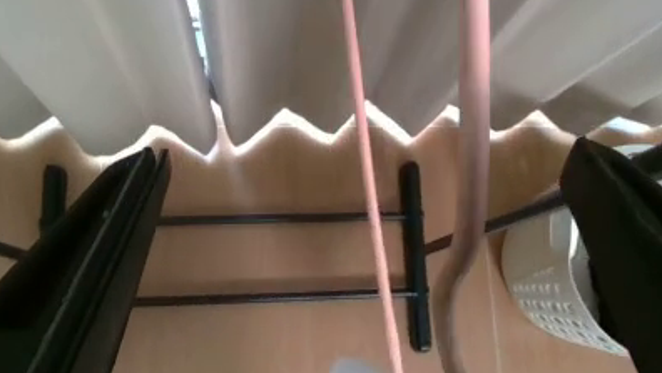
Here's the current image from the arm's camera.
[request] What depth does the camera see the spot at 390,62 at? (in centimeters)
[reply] 97.3cm
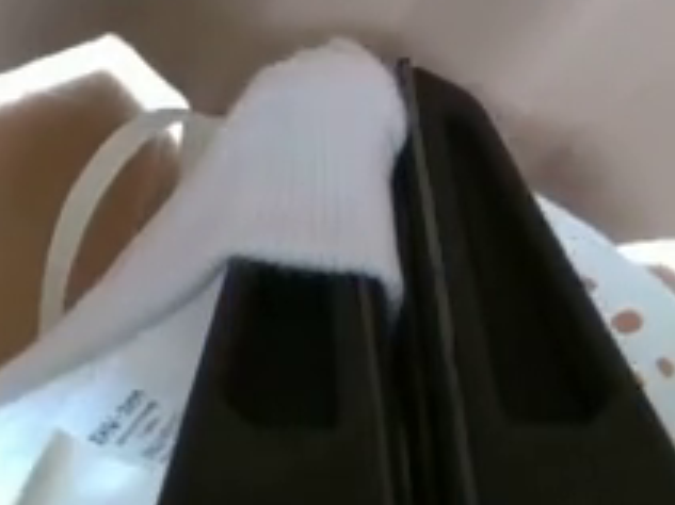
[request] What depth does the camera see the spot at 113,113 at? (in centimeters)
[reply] 91.1cm
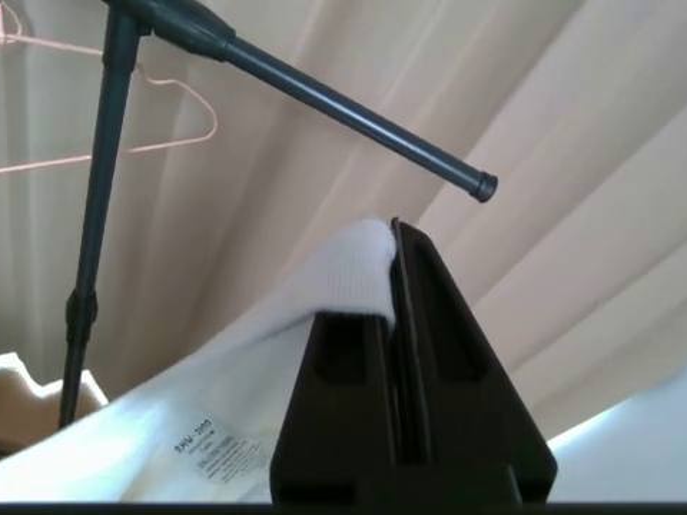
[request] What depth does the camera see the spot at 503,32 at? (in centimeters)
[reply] 53.8cm
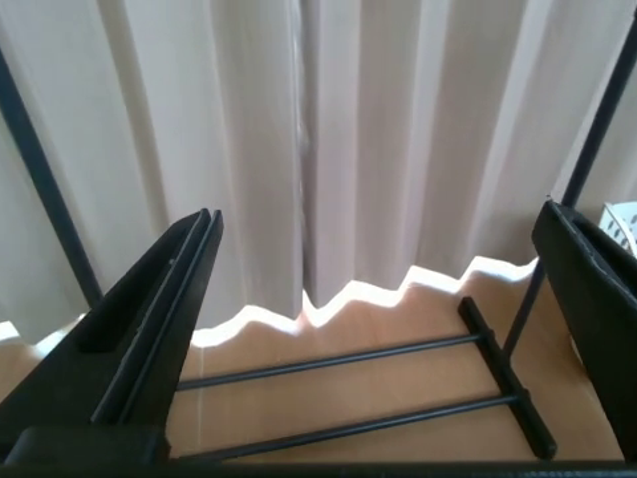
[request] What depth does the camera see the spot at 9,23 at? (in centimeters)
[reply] 62.8cm
